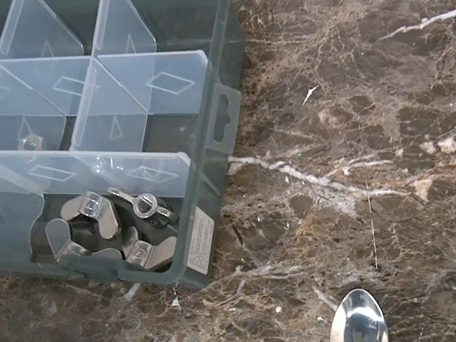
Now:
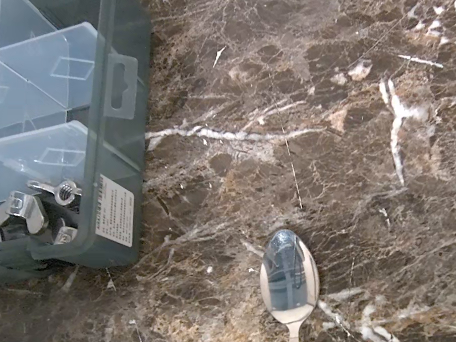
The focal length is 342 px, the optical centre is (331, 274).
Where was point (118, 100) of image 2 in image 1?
[220, 133]
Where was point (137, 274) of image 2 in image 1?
[204, 298]
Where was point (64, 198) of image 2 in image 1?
[142, 211]
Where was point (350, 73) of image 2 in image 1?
[439, 144]
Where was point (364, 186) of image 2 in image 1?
[441, 260]
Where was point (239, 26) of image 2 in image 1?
[333, 69]
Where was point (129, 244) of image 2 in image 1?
[205, 271]
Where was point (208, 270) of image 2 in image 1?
[276, 309]
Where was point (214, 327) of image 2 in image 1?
out of view
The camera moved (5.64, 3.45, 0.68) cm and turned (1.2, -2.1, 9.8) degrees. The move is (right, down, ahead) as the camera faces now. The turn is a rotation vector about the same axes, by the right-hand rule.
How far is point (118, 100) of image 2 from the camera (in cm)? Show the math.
In image 1: (220, 133)
Lens distortion: small, but non-square pixels can throw off triangulation
Depth: about 20.9 cm
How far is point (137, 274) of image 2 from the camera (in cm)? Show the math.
In image 1: (204, 298)
Lens distortion: small
With the camera's turn undone = (204, 298) rotated by (-1.2, 2.1, -9.8) degrees = (224, 325)
Parallax in x = 224 - 137 = 87 px
Pixels from centre = 224 - 331 = -107 px
Depth = (focal length * move right - pixels from centre * move ahead) / parallax = (342 * 5.64 - (-107) * 0.68) / 87 = (1928.88 - (-72.76)) / 87 = 2001.64 / 87 = 23.0 cm
